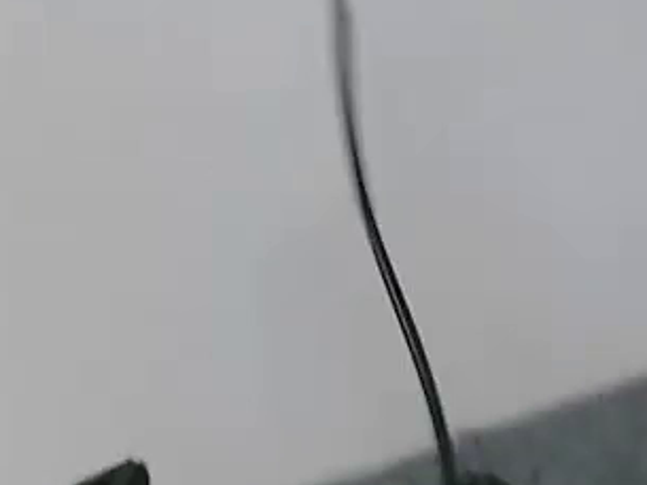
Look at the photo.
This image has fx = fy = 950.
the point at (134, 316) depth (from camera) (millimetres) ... 385
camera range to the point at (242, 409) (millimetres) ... 429
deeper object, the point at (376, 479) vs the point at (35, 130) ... point at (376, 479)
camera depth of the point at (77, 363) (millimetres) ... 387
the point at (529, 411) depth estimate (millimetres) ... 492
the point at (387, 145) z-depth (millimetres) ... 384
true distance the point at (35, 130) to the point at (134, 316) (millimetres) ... 91
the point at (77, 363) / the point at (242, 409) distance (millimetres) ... 82
